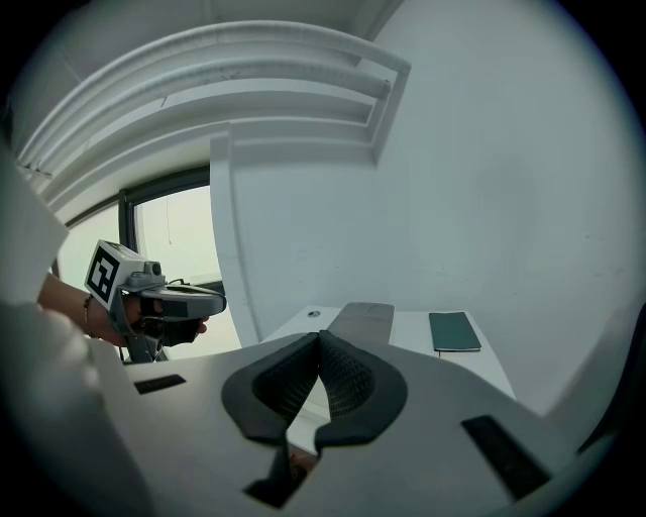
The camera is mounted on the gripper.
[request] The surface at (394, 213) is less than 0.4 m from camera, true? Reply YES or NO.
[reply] NO
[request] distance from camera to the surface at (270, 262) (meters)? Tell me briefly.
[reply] 0.794 m from the camera.
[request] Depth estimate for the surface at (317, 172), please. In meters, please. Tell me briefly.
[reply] 0.832 m, roughly.
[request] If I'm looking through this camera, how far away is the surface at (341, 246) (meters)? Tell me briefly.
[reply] The camera is 0.909 m from the surface at (341, 246).
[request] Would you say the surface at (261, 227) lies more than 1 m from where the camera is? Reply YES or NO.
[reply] NO
